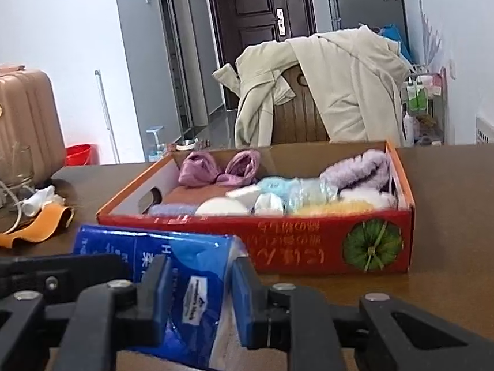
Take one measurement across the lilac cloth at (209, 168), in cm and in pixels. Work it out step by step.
Physical span ≈ 10.7 cm
Endpoints: (181, 169), (258, 168)
Span in pixels = √((258 - 181)² + (169 - 168)²) = 77 px
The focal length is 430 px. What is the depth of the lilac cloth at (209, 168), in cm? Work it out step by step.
Depth = focal length · physical span / span in pixels = 430 · 10.7 / 77 = 59.8 cm
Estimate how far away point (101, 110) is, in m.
3.152
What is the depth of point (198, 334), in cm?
12.9
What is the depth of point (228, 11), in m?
4.774
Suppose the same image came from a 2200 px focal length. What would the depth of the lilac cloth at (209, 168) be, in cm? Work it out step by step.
Depth = focal length · physical span / span in pixels = 2200 · 10.7 / 77 = 305.7 cm
